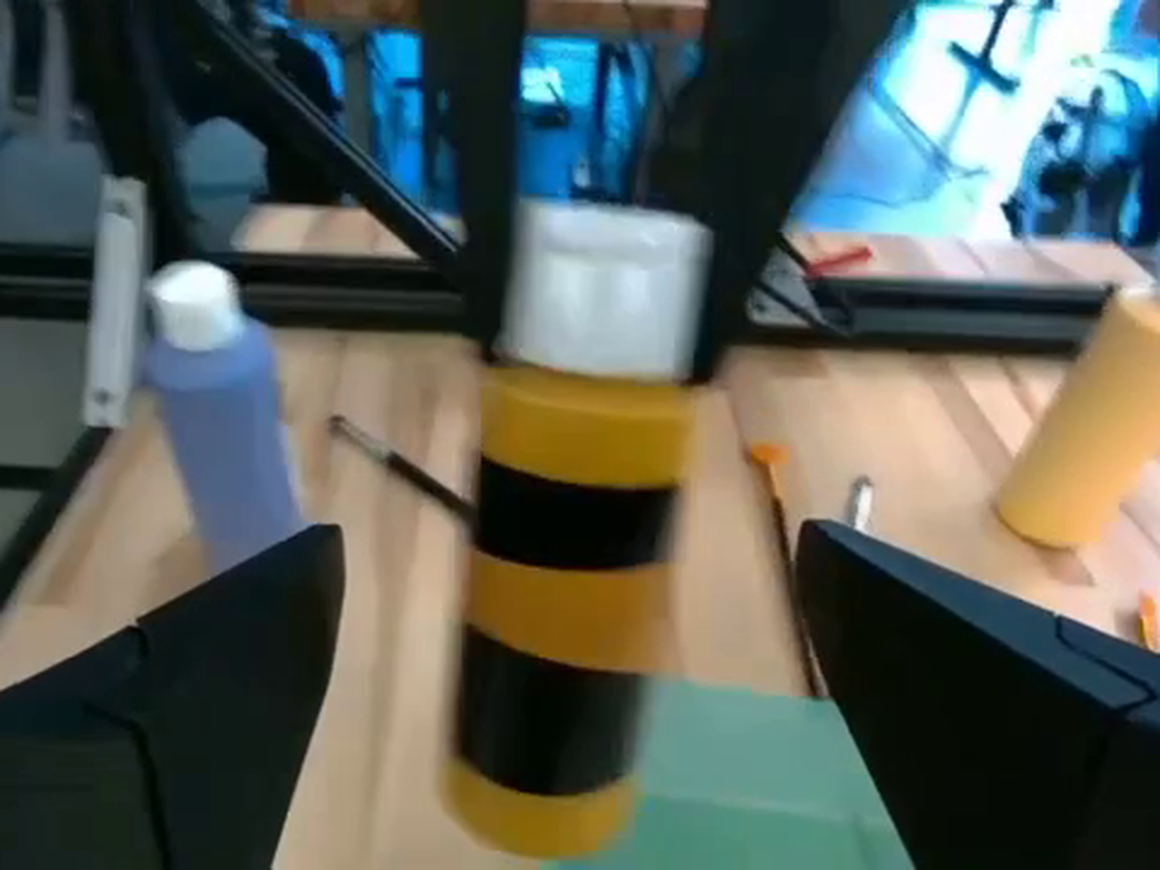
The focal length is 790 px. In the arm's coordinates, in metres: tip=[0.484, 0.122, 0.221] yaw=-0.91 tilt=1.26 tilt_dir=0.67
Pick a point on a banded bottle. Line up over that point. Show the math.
Banded bottle: pixel (583, 605)
Going straight down, the gripper lands at: (592, 561)
Gap right in the image ≈ 0.000 m
Gap up in the image ≈ -0.004 m
Image right, in the arm's axes = (cos(yaw), sin(yaw)) = (cos(-0.91), sin(-0.91)) = (0.614, -0.790)
Image up, in the arm's axes = (-sin(yaw), cos(yaw)) = (0.790, 0.614)
Move = gap right * image right + gap up * image up = 0.000 * (0.614, -0.790) + (-0.004) * (0.790, 0.614) = (-0.003, -0.002) m
Target = tip + move = (0.484, 0.122) + (-0.003, -0.002) = (0.481, 0.120) m
Distance to move = sqrt((-0.003)^2 + (-0.002)^2) = 0.004 m
Lined up to begin with (within 0.02 m)? 0.004 < 0.02, so yes
